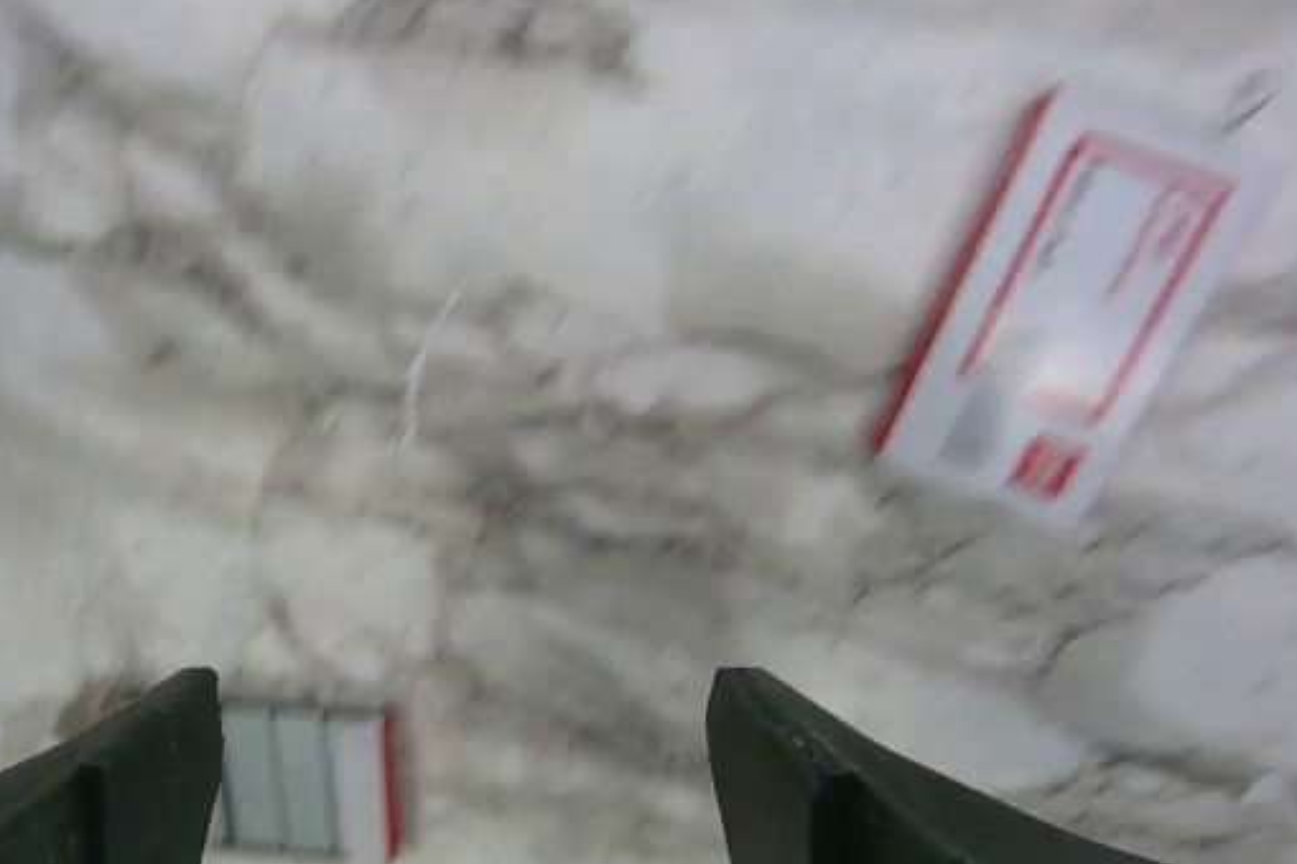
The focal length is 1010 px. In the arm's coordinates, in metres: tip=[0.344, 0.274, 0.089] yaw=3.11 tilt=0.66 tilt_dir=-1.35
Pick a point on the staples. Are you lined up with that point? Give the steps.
Staples: pixel (304, 783)
Going straight down, the gripper lands at: (536, 568)
Error right in the image ≈ -0.054 m
Error up in the image ≈ -0.055 m
Image right, in the arm's axes = (cos(yaw), sin(yaw)) = (cos(3.11), sin(3.11)) = (-1.000, 0.032)
Image up, in the arm's axes = (-sin(yaw), cos(yaw)) = (-0.032, -1.000)
Move = error right × image right + error up × image up = -0.054 × (-1.000, 0.032) + (-0.055) × (-0.032, -1.000) = (0.056, 0.053) m
Goal = tip + move = (0.344, 0.274) + (0.056, 0.053) = (0.400, 0.327) m
Distance to move = √(0.056² + 0.053²) = 0.077 m
Lined up (within 0.02 m)? 0.077 ≥ 0.02, so no
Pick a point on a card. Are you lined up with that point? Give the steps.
Card: pixel (1081, 291)
Going straight down, the gripper lands at: (536, 568)
Error right in the image ≈ 0.097 m
Error up in the image ≈ 0.058 m
Image right, in the arm's axes = (cos(yaw), sin(yaw)) = (cos(3.11), sin(3.11)) = (-1.000, 0.032)
Image up, in the arm's axes = (-sin(yaw), cos(yaw)) = (-0.032, -1.000)
Move = error right × image right + error up × image up = 0.097 × (-1.000, 0.032) + 0.058 × (-0.032, -1.000) = (-0.099, -0.055) m
Goal = tip + move = (0.344, 0.274) + (-0.099, -0.055) = (0.245, 0.219) m
Distance to move = √((-0.099)² + (-0.055)²) = 0.113 m
Lined up (within 0.02 m)? 0.113 ≥ 0.02, so no
